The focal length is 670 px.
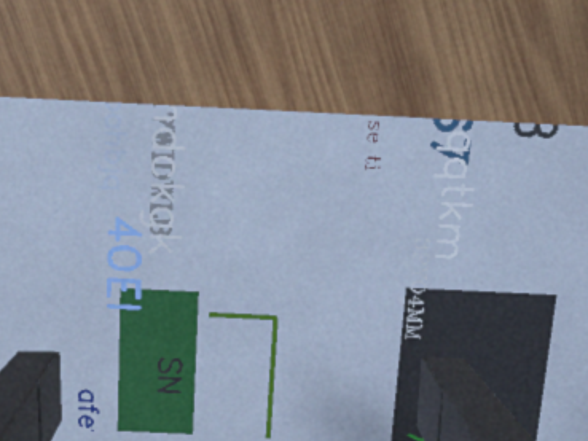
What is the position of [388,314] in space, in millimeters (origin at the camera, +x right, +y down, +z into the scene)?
(30, 30, 223)

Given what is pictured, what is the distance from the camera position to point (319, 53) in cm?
20.1

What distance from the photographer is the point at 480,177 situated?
21.4 centimetres

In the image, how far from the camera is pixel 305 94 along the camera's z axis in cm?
20.3

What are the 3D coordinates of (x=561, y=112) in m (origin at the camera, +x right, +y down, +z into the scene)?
(0.082, -0.034, 0.211)

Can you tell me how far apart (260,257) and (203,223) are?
0.070 ft

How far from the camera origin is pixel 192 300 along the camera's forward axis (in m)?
0.216

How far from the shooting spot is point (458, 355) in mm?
228

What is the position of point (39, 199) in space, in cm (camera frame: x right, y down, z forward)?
(-8.0, -0.6, 20.4)

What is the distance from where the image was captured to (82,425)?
22.4cm

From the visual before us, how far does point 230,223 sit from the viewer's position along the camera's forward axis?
21.1cm

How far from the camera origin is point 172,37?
196 mm

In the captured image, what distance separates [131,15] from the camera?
0.193 meters
